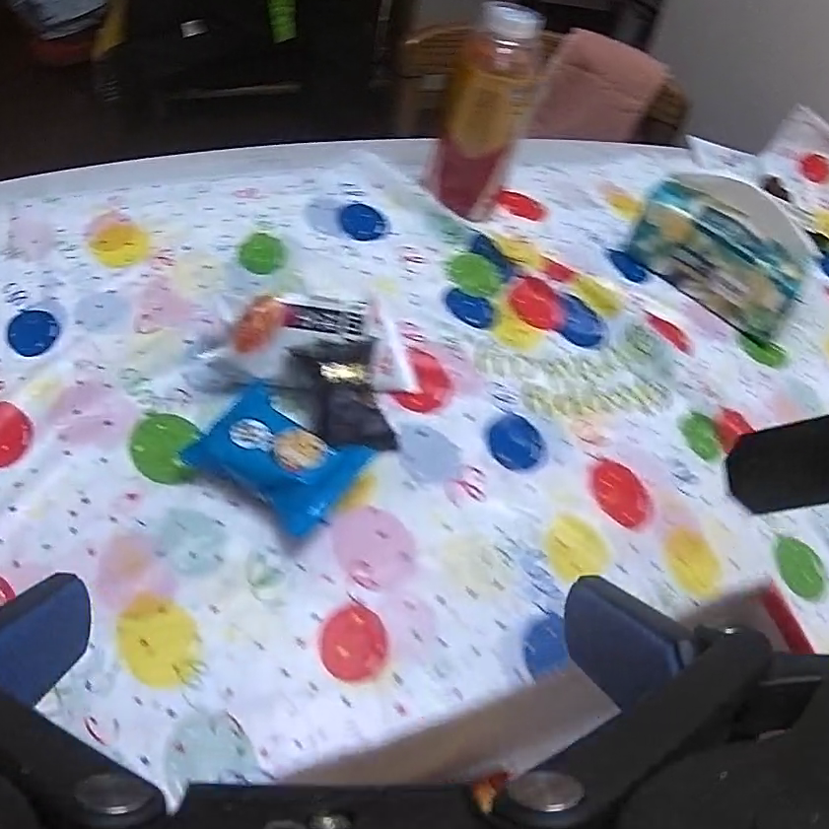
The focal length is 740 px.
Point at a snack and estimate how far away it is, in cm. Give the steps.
Position in the image: (256, 448)
Edges: (221, 419), (340, 499)
Size in pixels = √((340 - 221)² + (499 - 419)²) = 143 px
Real size ≈ 7.9 cm
Distance from the camera = focal length · real size / size in pixels = 740 · 7.9 / 143 = 40.9 cm
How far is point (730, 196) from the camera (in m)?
0.538
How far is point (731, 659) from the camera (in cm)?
8.2
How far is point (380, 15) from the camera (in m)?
1.821
